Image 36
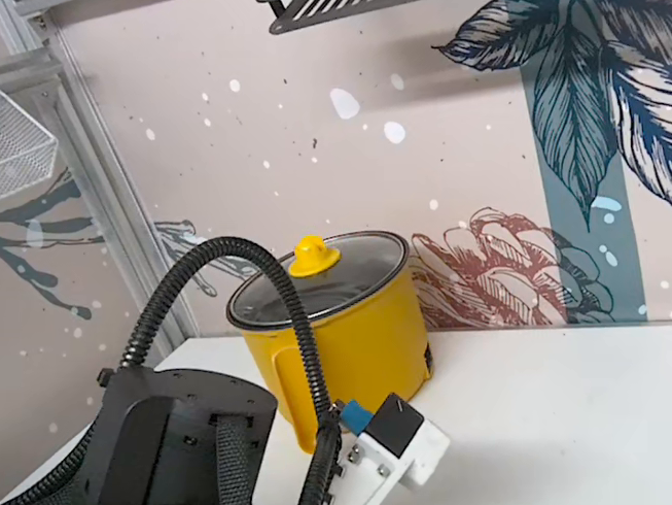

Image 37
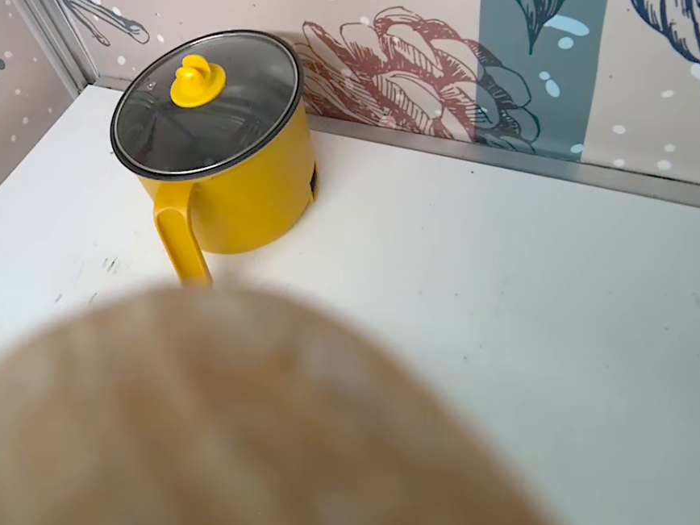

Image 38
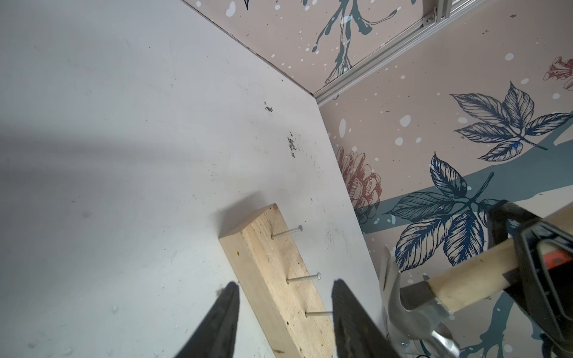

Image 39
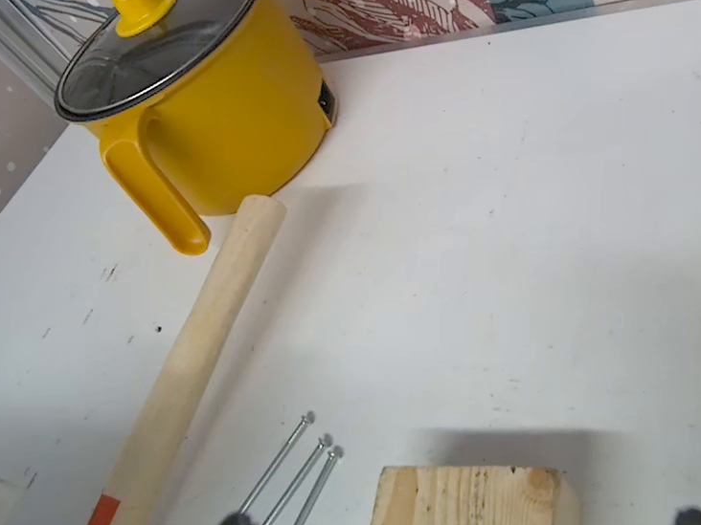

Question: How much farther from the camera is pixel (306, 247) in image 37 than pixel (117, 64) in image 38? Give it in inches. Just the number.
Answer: 11.1

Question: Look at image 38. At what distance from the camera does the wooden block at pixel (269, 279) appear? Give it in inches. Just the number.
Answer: 8.8

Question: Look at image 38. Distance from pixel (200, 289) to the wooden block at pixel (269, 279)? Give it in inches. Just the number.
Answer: 2.8

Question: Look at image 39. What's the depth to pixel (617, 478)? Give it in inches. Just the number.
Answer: 10.9

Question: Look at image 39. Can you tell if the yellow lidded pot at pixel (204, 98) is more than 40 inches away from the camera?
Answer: no

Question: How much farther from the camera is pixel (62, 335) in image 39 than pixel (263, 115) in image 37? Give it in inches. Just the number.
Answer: 5.4

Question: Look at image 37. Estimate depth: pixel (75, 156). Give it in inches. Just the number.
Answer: 23.9

